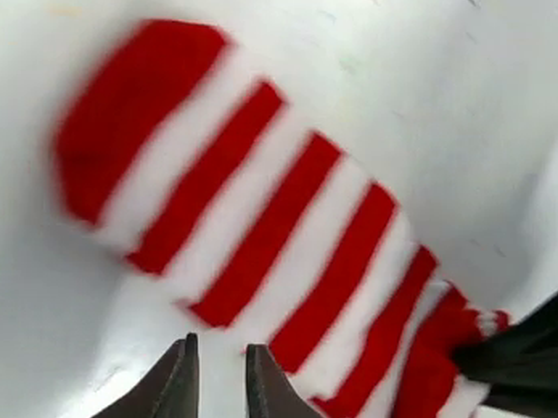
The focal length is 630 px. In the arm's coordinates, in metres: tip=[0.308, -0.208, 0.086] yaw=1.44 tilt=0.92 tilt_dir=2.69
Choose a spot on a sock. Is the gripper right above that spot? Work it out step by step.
Sock: at (193, 171)
Spot straight below the gripper: (147, 324)
Gap right in the image ≈ 0.015 m
Gap up in the image ≈ 0.053 m
Image right, in the arm's axes = (cos(yaw), sin(yaw)) = (cos(1.44), sin(1.44)) = (0.130, 0.991)
Image up, in the arm's axes = (-sin(yaw), cos(yaw)) = (-0.991, 0.130)
Move = gap right × image right + gap up × image up = 0.015 × (0.130, 0.991) + 0.053 × (-0.991, 0.130) = (-0.051, 0.022) m
Goal = tip + move = (0.308, -0.208) + (-0.051, 0.022) = (0.257, -0.186) m
Distance to move = √((-0.051)² + 0.022²) = 0.056 m
Lined up (within 0.02 m)? 0.056 ≥ 0.02, so no
